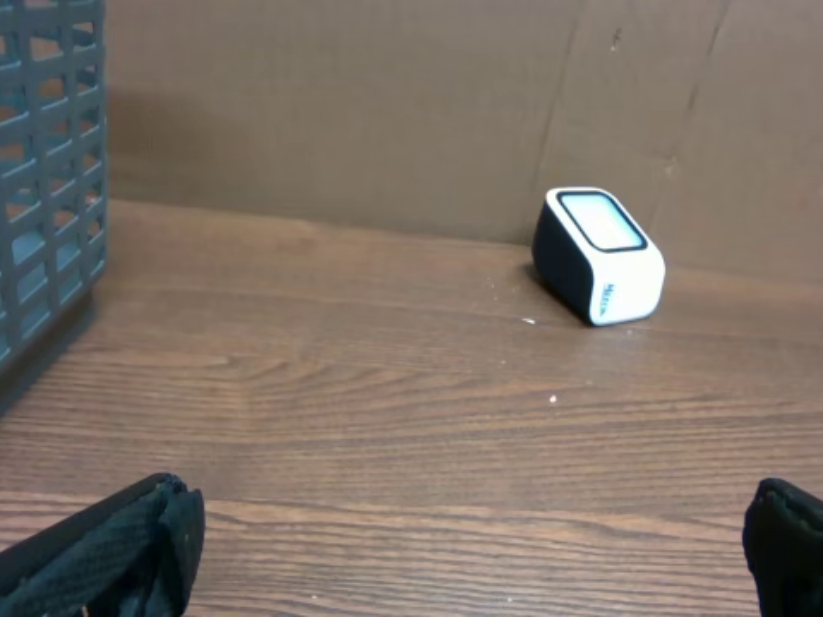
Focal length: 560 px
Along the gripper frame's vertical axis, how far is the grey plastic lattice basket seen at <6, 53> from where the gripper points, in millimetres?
67 millimetres up
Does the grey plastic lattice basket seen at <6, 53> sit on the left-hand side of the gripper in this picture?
yep
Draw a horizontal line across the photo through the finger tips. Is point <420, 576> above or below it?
below
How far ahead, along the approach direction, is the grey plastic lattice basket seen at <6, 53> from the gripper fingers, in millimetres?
195 millimetres
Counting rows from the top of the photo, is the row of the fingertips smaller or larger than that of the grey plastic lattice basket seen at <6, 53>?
larger
